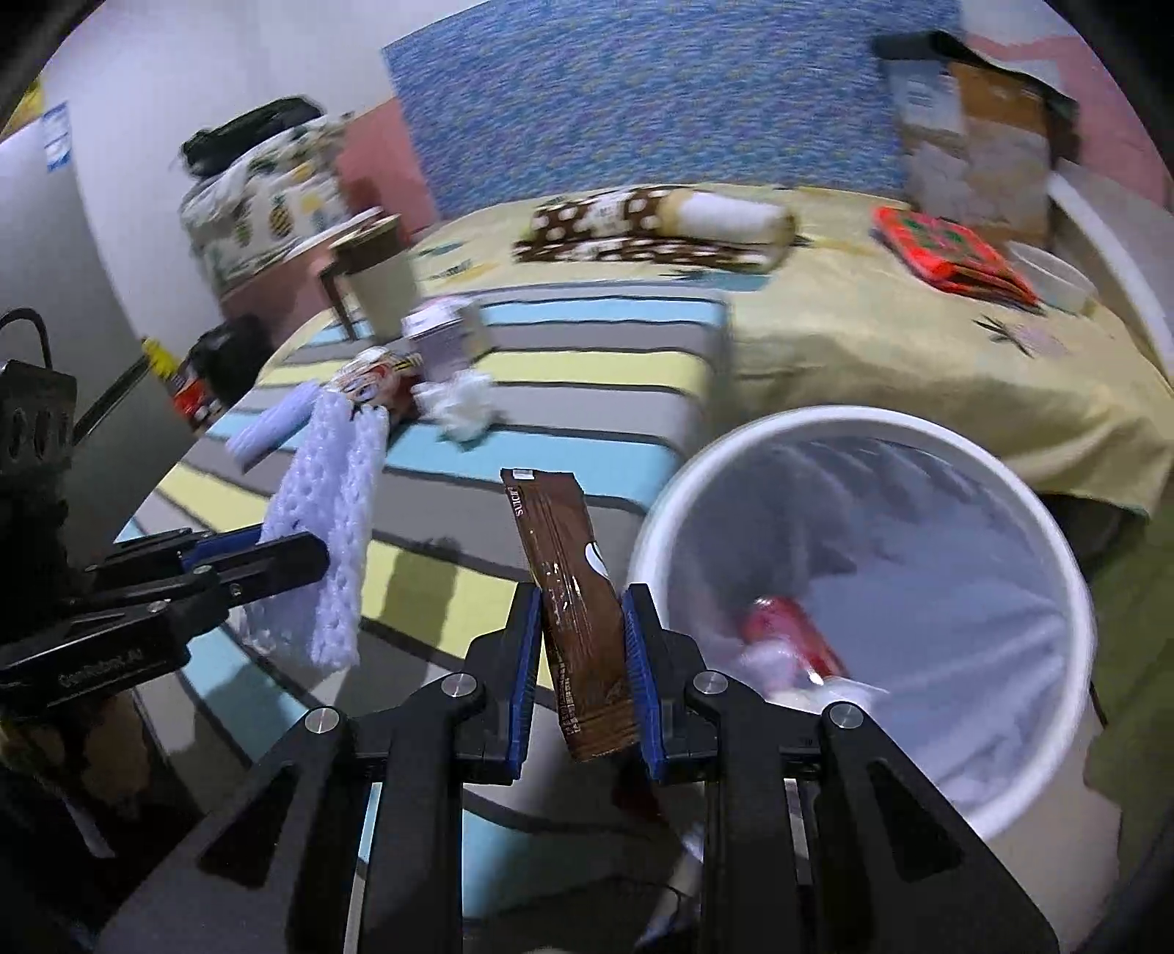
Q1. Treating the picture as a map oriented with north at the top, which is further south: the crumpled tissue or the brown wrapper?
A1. The brown wrapper.

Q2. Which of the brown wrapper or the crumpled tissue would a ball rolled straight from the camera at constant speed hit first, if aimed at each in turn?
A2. The brown wrapper.

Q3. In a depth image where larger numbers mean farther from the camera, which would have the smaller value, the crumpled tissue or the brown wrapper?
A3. The brown wrapper.

